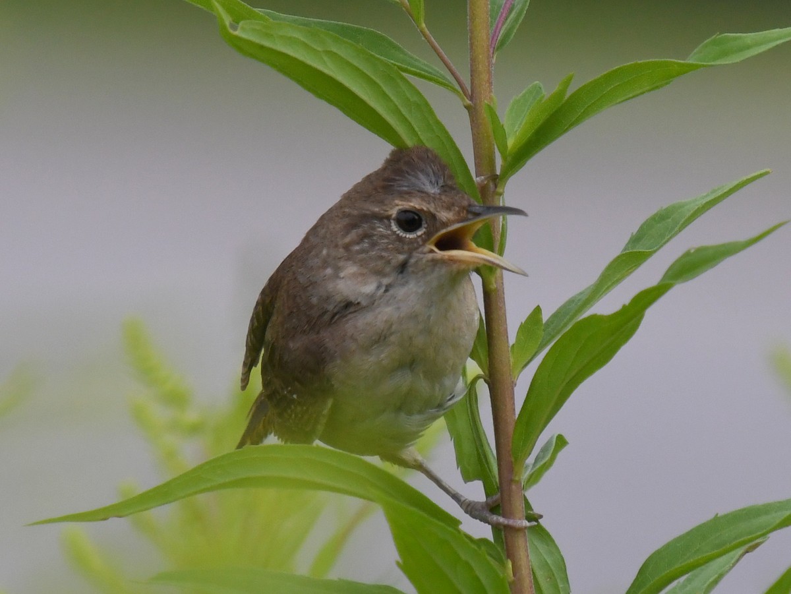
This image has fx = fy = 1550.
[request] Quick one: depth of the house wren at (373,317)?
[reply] Depth: 30.4 cm.
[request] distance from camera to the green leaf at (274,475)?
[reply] Its depth is about 23.0 cm.
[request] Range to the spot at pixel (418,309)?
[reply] The camera is 30.0 cm from the spot at pixel (418,309).
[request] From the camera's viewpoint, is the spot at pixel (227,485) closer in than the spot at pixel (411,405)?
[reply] Yep
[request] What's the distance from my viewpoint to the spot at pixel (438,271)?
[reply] Looks like 29.6 cm.
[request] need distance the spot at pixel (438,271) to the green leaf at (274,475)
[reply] Around 7.8 cm.
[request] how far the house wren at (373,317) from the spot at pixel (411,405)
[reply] About 1.9 cm apart.
